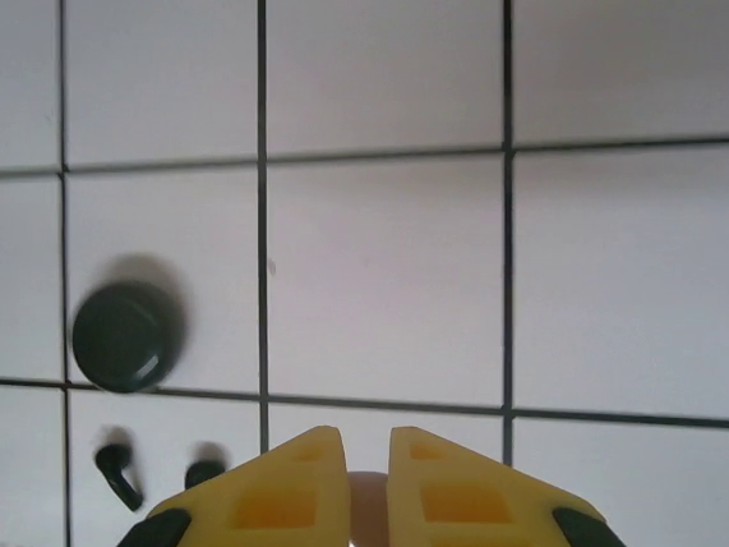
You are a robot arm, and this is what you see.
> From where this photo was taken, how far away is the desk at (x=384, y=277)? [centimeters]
About 20.2 cm.
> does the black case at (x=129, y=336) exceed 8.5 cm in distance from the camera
Yes.
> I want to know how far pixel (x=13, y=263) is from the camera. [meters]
About 0.238 m.
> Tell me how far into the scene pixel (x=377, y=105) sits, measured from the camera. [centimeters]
About 20.1 cm.
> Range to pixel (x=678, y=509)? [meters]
About 0.183 m.
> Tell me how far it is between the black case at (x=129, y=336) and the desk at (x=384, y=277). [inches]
About 4.3 in.
